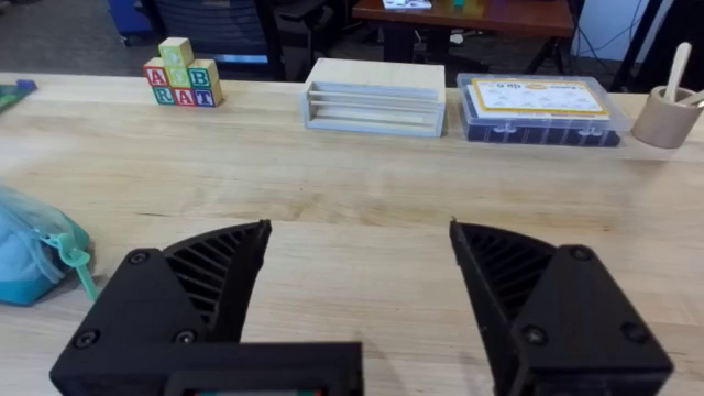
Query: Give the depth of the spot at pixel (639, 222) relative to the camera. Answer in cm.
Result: approx. 40.5 cm
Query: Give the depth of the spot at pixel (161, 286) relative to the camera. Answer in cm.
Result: approx. 12.7 cm
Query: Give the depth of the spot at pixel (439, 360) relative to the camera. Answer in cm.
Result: approx. 29.5 cm
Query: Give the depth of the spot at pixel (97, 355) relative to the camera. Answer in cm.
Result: approx. 10.2 cm
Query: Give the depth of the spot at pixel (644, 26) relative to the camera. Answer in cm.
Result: approx. 212.8 cm
